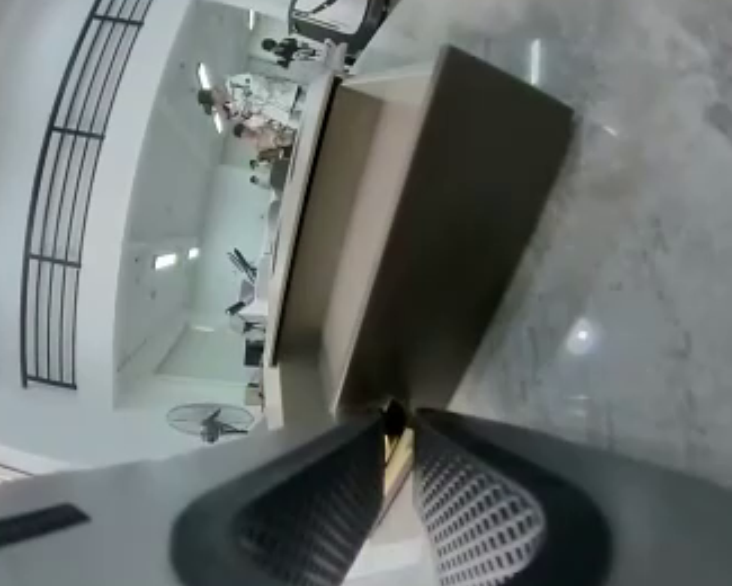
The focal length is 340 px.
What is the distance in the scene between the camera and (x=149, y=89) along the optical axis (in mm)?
3092

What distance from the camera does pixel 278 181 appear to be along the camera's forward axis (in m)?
2.939

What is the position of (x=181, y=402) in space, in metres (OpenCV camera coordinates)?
(-2.343, 1.414, 4.065)

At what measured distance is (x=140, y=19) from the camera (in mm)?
2938

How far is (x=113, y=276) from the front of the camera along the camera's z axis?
11.033 feet

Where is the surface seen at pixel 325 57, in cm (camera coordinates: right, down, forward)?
(-47.2, -239.7, 298.7)

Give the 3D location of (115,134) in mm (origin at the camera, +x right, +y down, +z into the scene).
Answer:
(-2827, -1653, 3097)

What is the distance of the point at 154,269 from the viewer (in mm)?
4858

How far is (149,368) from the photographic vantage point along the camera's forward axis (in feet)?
15.465

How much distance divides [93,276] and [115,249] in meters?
0.408

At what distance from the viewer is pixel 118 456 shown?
110.10 inches

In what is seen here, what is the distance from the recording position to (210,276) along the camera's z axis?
23.009ft

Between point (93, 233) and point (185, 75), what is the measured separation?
257.7cm

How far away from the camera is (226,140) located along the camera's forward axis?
21.523 ft
